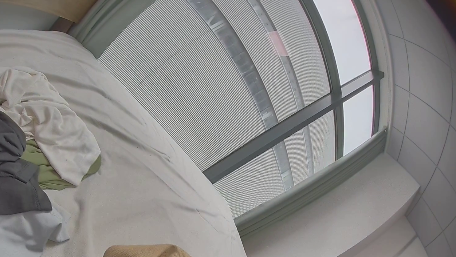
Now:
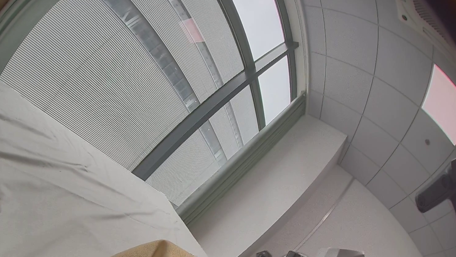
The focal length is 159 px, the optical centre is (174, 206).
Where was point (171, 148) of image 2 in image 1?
[245, 158]
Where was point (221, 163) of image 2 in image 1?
[287, 185]
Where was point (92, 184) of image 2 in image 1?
[173, 174]
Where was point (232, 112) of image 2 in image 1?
[308, 134]
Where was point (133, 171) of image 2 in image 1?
[203, 172]
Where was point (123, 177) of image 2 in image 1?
[196, 175]
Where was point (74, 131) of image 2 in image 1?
[159, 122]
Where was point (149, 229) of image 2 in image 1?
[212, 230]
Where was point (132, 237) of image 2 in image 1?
[199, 232]
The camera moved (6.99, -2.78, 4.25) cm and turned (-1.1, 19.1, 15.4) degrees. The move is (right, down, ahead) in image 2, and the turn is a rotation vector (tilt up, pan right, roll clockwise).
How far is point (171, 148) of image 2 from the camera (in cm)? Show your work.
Match in image 1: (245, 158)
Lens distortion: too large to triangulate
Depth by eye ≈ 140.0 cm
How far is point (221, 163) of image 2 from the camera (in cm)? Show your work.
Match in image 1: (287, 185)
Lens distortion: too large to triangulate
Depth by eye ≈ 190.4 cm
